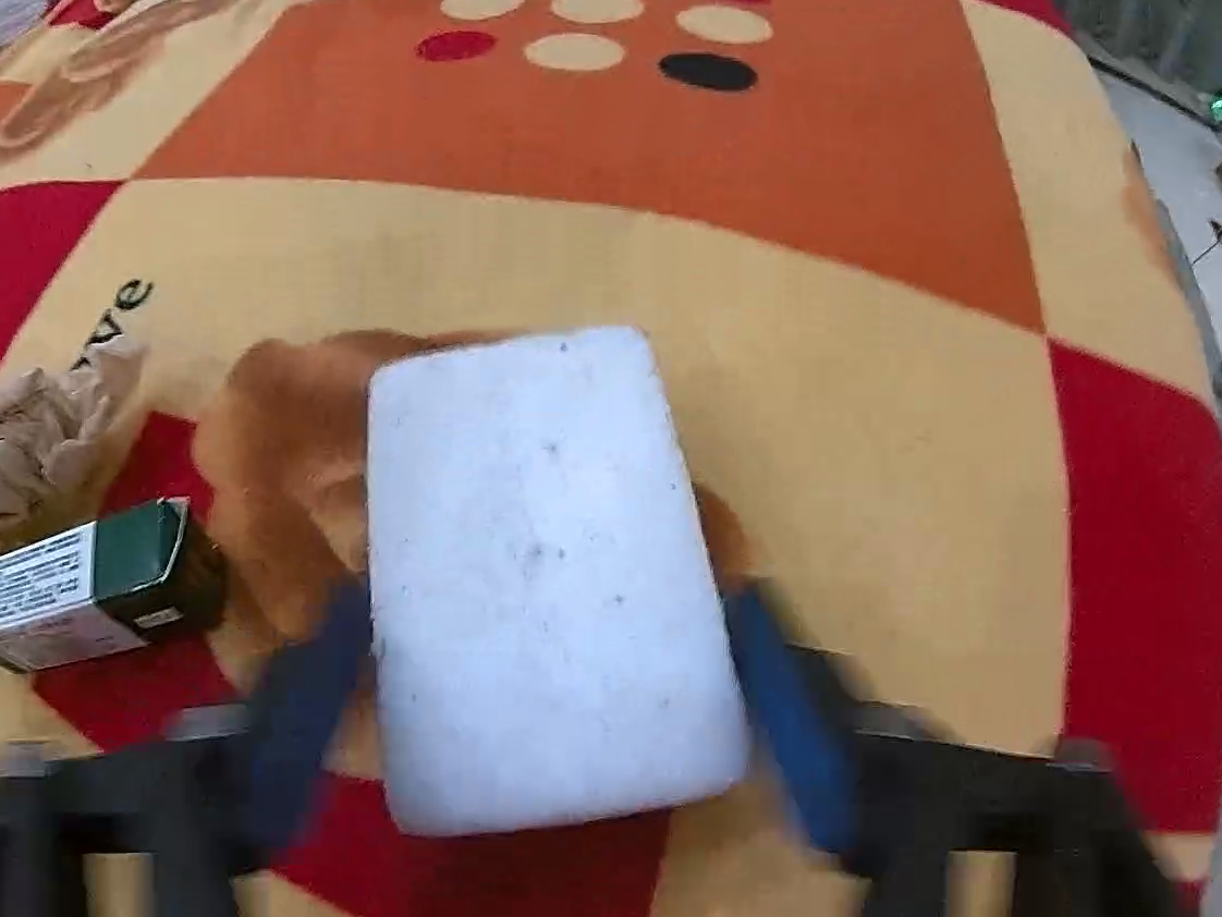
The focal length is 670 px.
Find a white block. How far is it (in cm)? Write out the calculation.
Pixel: (552, 650)
Opposite edges: (372, 607), (706, 555)
Size in pixels = sqrt((706 - 372)^2 + (607 - 555)^2) = 338 px
Real size: about 5.3 cm
Depth = focal length * real size / size in pixels = 670 * 5.3 / 338 = 10.5 cm
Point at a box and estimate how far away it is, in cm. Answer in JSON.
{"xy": [123, 581], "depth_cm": 11.8}
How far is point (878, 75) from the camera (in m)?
0.214
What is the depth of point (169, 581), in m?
0.119
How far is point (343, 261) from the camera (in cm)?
18.6
